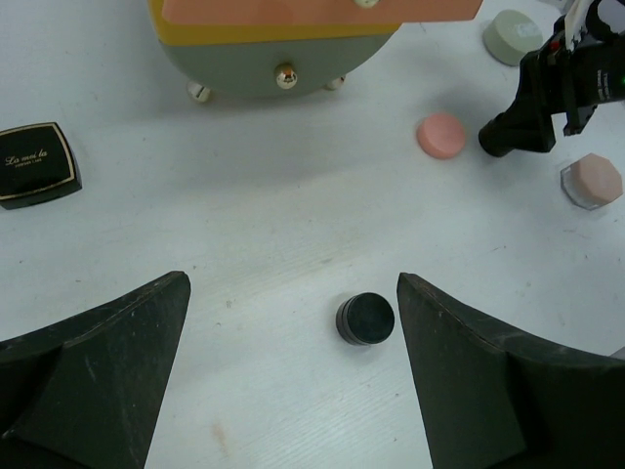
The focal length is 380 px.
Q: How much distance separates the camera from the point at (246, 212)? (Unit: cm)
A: ~37.4 cm.
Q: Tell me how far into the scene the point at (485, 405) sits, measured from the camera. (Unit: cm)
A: ~7.6 cm.
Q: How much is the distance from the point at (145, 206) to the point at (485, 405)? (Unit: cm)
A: ~33.6 cm.
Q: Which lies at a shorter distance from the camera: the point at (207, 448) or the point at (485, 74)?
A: The point at (207, 448).
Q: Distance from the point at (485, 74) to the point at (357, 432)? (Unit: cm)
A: ~47.9 cm.
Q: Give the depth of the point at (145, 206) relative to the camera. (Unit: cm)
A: ~35.1 cm.
